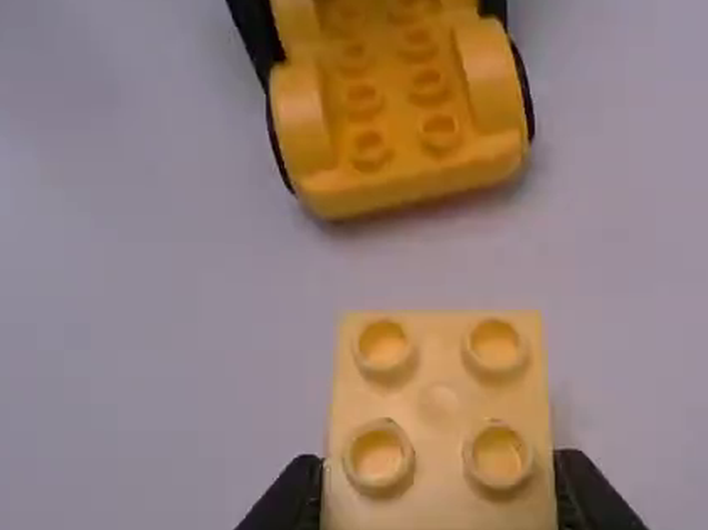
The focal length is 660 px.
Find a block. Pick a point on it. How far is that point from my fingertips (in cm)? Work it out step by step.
Where the fingertips would meet: pixel (447, 492), depth ≈ 9.5 cm
Block: pixel (397, 90), depth ≈ 16.1 cm
Ahead = object depth − fingertip depth = 16.1 − 9.5 = 6.6 cm
Right of the fingertips ≈ -1.2 cm
Down from the fingertips ≈ -7.4 cm
Distance = √(ahead² + right² + down²) = √(6.6² + (-1.2)² + (-7.4)²) = 10.0 cm
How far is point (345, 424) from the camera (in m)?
0.10
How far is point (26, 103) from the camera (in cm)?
21.7
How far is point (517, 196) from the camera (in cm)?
16.5
